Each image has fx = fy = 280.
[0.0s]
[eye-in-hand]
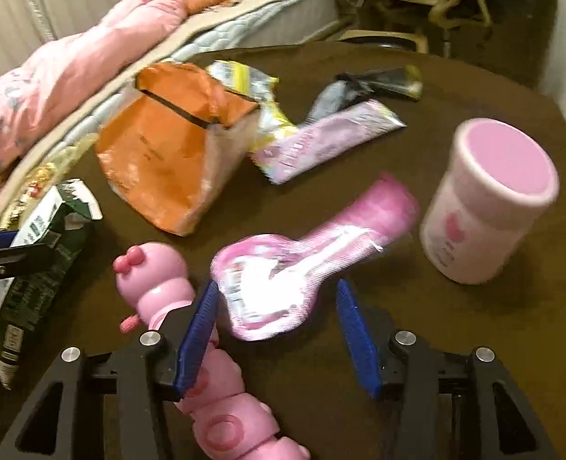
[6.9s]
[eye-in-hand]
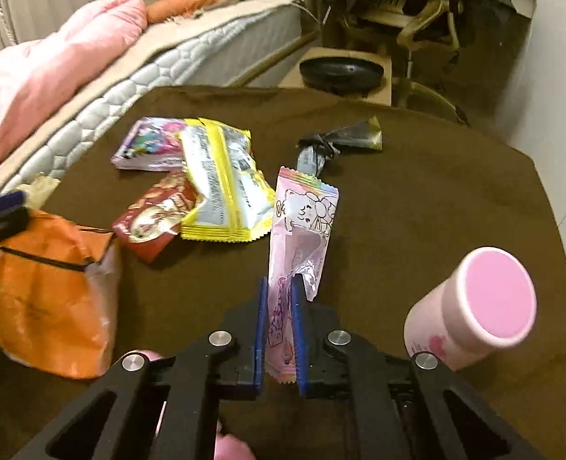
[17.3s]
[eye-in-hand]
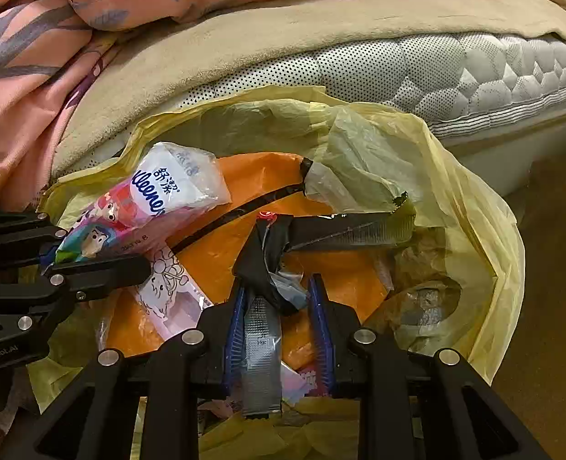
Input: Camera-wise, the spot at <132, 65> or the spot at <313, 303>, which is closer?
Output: the spot at <313, 303>
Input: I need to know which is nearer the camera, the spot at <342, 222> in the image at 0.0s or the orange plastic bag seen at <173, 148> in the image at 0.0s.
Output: the spot at <342, 222> in the image at 0.0s
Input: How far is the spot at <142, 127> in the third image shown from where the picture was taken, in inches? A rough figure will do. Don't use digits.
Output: six inches
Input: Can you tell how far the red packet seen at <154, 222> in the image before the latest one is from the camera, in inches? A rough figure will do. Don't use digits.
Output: seven inches
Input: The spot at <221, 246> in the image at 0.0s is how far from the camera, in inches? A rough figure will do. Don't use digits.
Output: six inches
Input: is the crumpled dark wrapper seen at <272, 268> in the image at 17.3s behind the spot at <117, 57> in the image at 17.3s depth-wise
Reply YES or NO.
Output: NO
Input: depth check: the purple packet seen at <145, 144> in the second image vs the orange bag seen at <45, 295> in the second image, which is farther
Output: the purple packet
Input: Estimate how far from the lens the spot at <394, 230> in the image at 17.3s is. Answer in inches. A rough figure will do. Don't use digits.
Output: four inches
